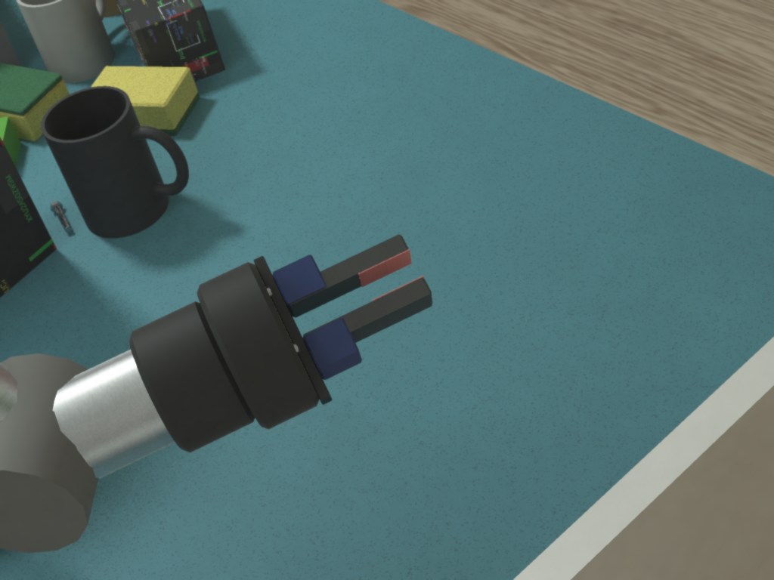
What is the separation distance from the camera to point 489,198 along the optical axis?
97.3 centimetres

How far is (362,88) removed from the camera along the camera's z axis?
111.1 centimetres

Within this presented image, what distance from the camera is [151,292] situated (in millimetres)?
969

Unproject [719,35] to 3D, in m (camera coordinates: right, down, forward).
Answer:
(0.608, -0.466, 2.302)

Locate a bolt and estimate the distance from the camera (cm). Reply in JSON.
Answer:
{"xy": [60, 215], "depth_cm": 104.9}

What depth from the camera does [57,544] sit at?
0.646 meters

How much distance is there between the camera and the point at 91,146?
96.0 centimetres

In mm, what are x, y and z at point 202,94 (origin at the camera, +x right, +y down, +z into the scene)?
(-169, -180, 1153)

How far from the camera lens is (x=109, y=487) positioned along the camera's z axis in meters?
0.837

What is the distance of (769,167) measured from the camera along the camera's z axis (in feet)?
6.644

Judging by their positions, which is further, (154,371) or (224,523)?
(224,523)

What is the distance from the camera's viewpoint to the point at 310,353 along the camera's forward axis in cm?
65.1

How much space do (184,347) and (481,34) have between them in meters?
1.918

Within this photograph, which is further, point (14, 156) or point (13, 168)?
point (14, 156)

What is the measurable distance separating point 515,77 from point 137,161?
0.330 meters

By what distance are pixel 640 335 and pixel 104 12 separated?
2.224ft

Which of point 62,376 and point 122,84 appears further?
point 122,84

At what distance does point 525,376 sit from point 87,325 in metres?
0.343

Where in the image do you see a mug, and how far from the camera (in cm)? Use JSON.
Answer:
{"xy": [111, 161], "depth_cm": 97.5}
